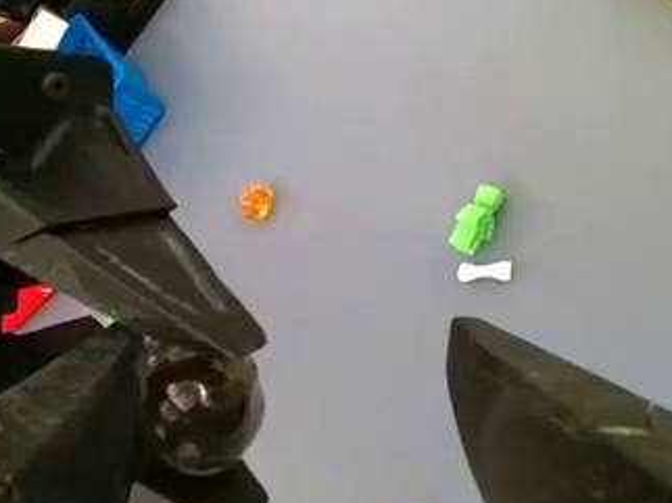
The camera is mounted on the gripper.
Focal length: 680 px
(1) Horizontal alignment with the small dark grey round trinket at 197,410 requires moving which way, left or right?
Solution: left
